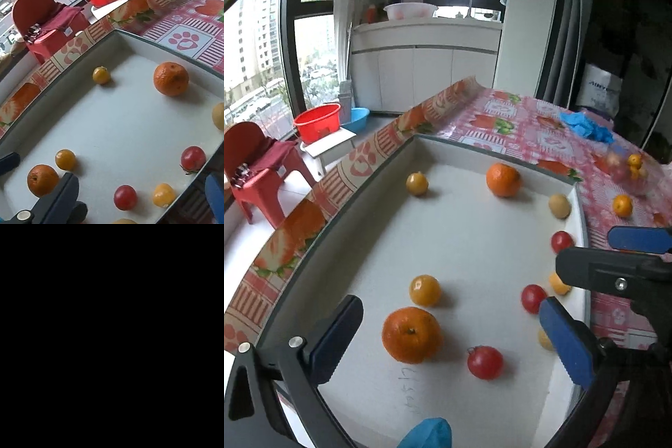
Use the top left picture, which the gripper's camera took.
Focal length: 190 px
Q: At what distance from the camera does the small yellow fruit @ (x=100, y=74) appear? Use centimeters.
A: 24.6 centimeters.
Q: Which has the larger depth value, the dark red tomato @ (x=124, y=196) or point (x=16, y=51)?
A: Point (x=16, y=51) is further away.
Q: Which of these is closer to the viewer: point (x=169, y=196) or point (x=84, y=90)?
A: The nearer one is point (x=169, y=196).
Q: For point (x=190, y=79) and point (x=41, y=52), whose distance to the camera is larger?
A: Farther: point (x=41, y=52)
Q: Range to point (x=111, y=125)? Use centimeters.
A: Somewhere near 22.0 centimeters.
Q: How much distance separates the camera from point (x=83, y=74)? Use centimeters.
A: Somewhere near 27.4 centimeters.
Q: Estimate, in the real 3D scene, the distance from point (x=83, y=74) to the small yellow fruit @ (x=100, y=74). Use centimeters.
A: They're about 4.0 centimeters apart.
